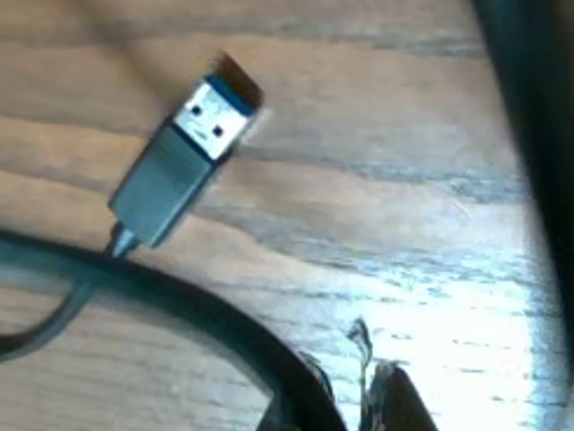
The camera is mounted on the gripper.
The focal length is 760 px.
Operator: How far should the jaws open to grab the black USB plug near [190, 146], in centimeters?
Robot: Best guess: 1.5 centimeters.
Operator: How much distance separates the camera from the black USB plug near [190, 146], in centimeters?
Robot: The depth is 15.6 centimeters.
